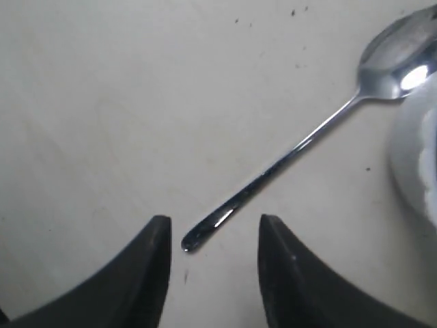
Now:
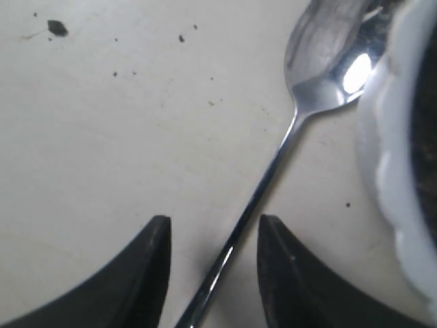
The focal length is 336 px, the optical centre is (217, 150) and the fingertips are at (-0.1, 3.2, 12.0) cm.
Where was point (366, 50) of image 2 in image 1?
[426, 63]
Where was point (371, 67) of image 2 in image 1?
[425, 77]
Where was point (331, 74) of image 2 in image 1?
[393, 74]
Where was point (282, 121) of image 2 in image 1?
[343, 96]
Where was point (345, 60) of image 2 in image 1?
[406, 67]
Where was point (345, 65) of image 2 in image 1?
[407, 69]
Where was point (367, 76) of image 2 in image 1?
[420, 83]
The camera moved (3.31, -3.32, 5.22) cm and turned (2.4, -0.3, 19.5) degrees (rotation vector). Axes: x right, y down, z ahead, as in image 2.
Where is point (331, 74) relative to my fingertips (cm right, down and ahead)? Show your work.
Same point in image 1: (393, 74)
Lens distortion: small
Without the rotation = (393, 74) rotated by (-2.4, 0.3, -19.5) degrees = (360, 34)
Shift in y = 34 - 74 = -40 px
Pixels from centre = 34 - 150 = -116 px
Depth = (focal length * move down - pixels from centre * move ahead) / shift = (336 * (-3.32) - (-116) * 5.22) / (-40) = (-1115.52 - (-605.52)) / (-40) = -510 / (-40) = 12.8 cm
Right of the camera = (x - centre x) * depth / focal length = (331 - 217) * 12.8 / 336 = 4.3 cm
Down from the camera = (y - centre y) * depth / focal length = (74 - 150) * 12.8 / 336 = -2.9 cm
Offset = (right, down, depth) - fingertips = (4.3, -2.9, 12.8) - (-0.1, 3.2, 12.0) = (4.4, -6.1, 0.8) cm
Between the fingers? no
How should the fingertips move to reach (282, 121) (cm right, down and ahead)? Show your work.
Same point in image 1: (343, 96)
Lens distortion: small
Without the rotation = (343, 96) rotated by (-2.4, 0.3, -19.5) degrees = (321, 71)
Shift in y = 71 - 121 = -50 px
Pixels from centre = 71 - 150 = -79 px
Depth = (focal length * move down - pixels from centre * move ahead) / shift = (336 * (-3.32) - (-79) * 5.22) / (-50) = (-1115.52 - (-412.38)) / (-50) = -703.14 / (-50) = 14.1 cm
Right of the camera = (x - centre x) * depth / focal length = (282 - 217) * 14.1 / 336 = 2.7 cm
Down from the camera = (y - centre y) * depth / focal length = (121 - 150) * 14.1 / 336 = -1.2 cm
Offset = (right, down, depth) - fingertips = (2.7, -1.2, 14.1) - (-0.1, 3.2, 12.0) = (2.8, -4.4, 2.1) cm
Between the fingers? no
